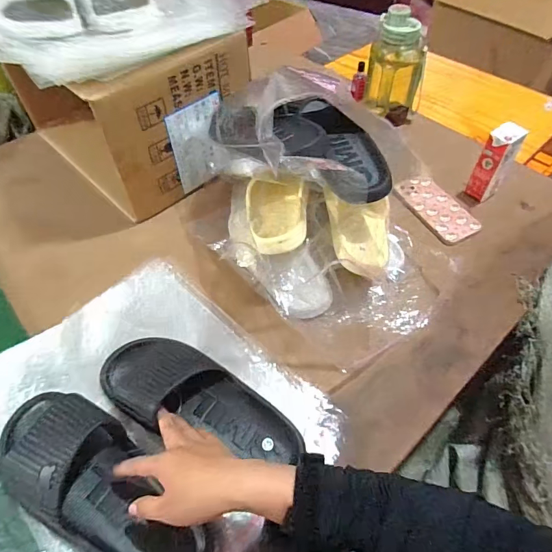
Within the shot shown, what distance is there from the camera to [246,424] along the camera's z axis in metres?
0.48

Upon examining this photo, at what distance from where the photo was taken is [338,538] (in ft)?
1.03

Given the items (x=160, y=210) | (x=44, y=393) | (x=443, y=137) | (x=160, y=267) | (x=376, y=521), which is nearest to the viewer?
(x=376, y=521)

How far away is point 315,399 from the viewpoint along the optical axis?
0.51 metres

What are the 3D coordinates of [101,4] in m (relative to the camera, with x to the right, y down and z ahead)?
(-0.247, -0.386, 0.565)

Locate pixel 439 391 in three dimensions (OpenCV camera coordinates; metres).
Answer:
(0.217, 0.153, 0.524)

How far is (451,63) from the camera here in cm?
99.7

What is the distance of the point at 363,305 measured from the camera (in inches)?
22.88

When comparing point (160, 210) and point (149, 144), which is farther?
point (160, 210)

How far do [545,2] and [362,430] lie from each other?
161.3cm

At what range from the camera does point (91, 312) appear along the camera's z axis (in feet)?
1.92

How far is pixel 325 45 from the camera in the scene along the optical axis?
240.1 cm

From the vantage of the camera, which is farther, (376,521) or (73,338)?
(73,338)

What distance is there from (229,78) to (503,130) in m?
0.45

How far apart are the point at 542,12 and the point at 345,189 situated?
1.41m

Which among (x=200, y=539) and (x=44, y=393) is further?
(x=44, y=393)

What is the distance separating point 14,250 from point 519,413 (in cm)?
82.9

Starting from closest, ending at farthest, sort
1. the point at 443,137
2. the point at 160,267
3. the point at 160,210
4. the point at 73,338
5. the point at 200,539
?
the point at 200,539, the point at 73,338, the point at 160,267, the point at 160,210, the point at 443,137

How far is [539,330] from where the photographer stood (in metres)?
0.58

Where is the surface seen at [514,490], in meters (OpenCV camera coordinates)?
(0.382, 0.343, 0.632)

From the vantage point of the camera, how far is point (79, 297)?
628 mm

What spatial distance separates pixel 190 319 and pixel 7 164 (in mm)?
539

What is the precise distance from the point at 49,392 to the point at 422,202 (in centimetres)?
64.0
